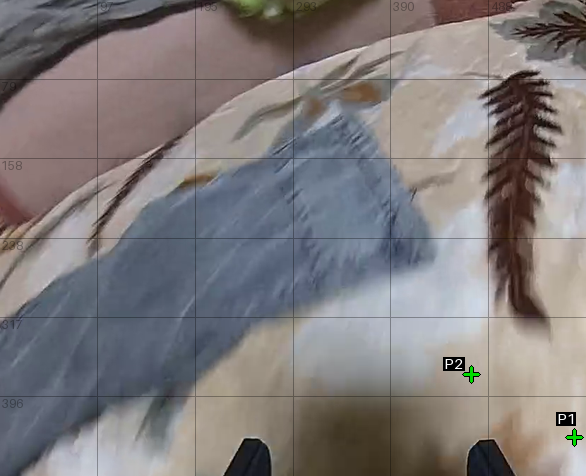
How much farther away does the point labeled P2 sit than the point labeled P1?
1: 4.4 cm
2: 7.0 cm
1
